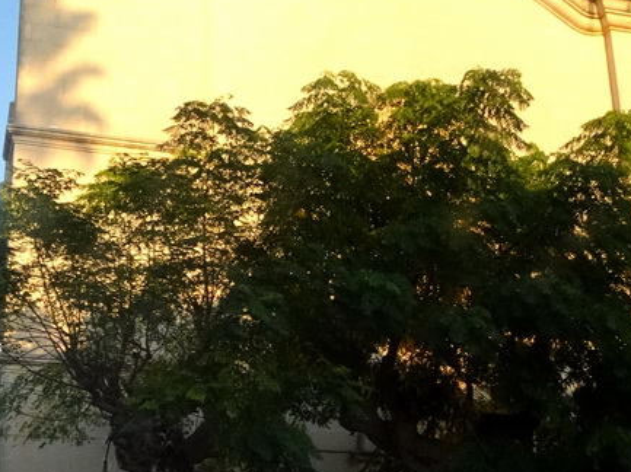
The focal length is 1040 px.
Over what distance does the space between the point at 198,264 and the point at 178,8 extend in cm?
1010

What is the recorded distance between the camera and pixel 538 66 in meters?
23.1

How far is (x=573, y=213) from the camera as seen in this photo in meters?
12.3

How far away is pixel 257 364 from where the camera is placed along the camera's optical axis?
403 inches

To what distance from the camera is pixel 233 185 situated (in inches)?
454

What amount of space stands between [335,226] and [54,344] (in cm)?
343

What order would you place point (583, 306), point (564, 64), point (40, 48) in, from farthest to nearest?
point (564, 64), point (40, 48), point (583, 306)

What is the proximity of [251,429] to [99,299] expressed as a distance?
2298 millimetres

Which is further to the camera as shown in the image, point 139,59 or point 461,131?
point 139,59

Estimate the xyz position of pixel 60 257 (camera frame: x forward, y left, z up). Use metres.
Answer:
(11.39, 2.82, -0.23)

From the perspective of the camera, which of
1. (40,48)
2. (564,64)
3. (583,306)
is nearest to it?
(583,306)

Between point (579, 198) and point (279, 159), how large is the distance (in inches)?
139

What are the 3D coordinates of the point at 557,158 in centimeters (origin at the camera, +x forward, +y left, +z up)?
(1337, -297, 93)

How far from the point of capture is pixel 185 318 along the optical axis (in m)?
11.7

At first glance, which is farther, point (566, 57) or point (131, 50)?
point (566, 57)

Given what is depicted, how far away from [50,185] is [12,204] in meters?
0.55

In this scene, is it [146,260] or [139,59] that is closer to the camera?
[146,260]

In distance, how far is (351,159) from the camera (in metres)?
12.2

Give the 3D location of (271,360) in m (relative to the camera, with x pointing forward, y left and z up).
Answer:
(10.46, 0.44, -1.26)

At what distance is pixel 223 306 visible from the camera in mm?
10365

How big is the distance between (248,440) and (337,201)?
321cm

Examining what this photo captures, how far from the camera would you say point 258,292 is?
33.3 feet

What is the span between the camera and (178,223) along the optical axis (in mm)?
11197
